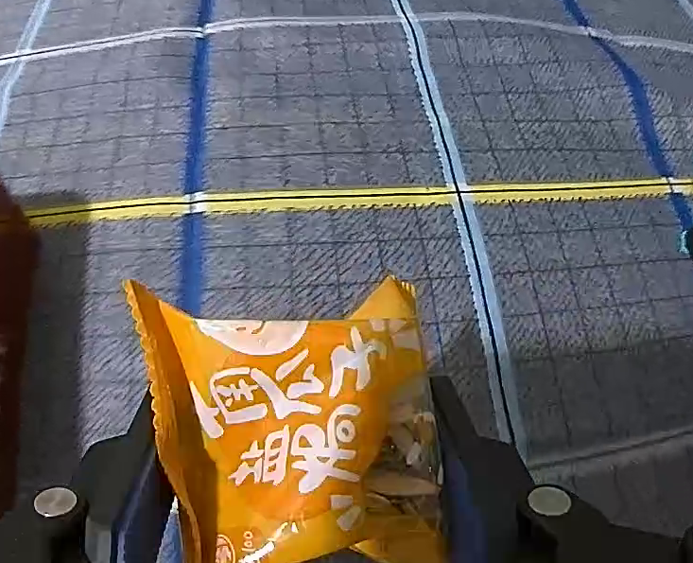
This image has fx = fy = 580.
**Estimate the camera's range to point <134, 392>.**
Close to 18.2 centimeters.

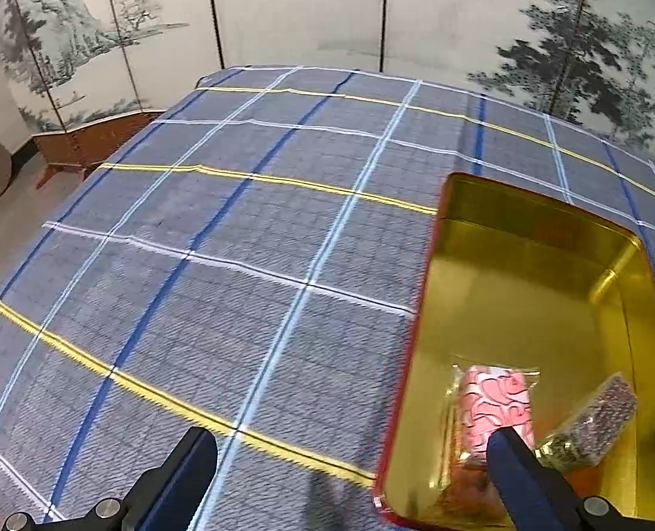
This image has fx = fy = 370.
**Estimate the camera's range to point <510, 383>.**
Close to 15.2 centimeters.

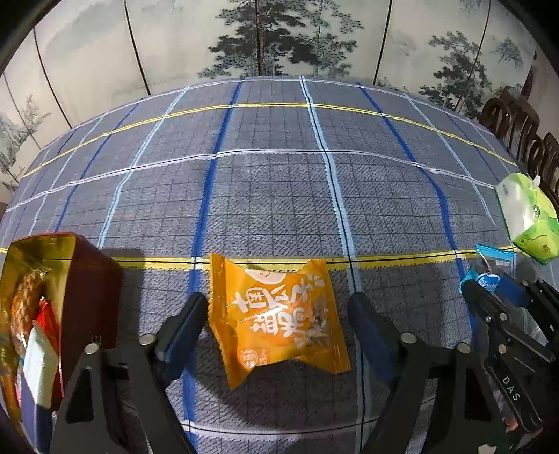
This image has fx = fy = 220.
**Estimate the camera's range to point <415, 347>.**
Close to 6.3 centimeters.

